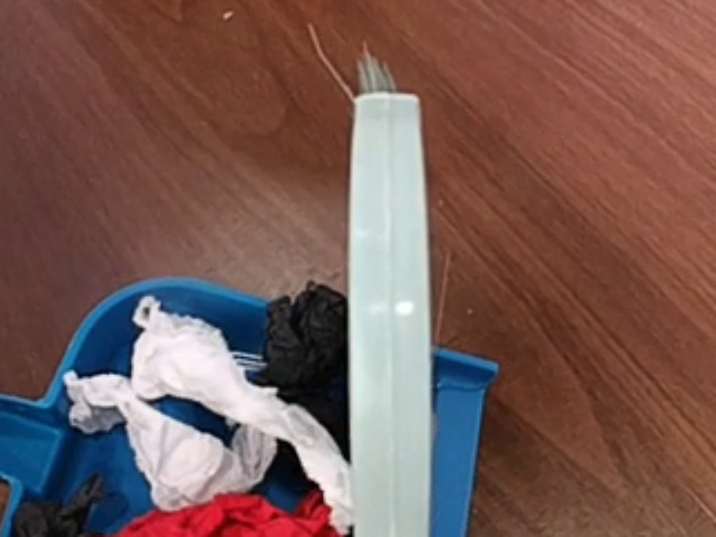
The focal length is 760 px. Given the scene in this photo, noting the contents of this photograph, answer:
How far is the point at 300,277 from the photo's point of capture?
25.3cm

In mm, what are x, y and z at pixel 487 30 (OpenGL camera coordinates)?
(53, 99, -300)

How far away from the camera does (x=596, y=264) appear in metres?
0.240

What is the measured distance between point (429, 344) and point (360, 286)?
0.036 feet

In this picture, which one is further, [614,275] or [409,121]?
[614,275]

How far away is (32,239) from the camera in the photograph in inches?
10.93

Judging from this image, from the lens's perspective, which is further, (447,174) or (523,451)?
(447,174)

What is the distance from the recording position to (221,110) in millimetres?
296

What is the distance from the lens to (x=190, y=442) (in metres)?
0.164

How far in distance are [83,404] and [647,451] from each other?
15.7 cm

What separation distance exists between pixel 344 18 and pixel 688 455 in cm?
22.2

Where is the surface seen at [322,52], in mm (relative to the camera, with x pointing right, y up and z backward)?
(-15, 90, -305)

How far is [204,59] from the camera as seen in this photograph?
313 millimetres

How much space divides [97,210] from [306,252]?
8.8 centimetres

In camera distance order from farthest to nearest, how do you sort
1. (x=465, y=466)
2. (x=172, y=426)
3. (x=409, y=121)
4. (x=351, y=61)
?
1. (x=351, y=61)
2. (x=465, y=466)
3. (x=172, y=426)
4. (x=409, y=121)

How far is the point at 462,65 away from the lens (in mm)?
291

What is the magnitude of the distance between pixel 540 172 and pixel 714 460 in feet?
0.379

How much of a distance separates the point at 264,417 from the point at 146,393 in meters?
0.031

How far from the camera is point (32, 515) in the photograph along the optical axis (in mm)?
154

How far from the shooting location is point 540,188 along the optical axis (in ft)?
0.844

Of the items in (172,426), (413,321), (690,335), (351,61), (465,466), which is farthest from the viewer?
(351,61)

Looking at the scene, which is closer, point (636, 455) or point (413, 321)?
point (413, 321)

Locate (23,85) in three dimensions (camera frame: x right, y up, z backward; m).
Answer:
(-0.158, 0.085, -0.325)
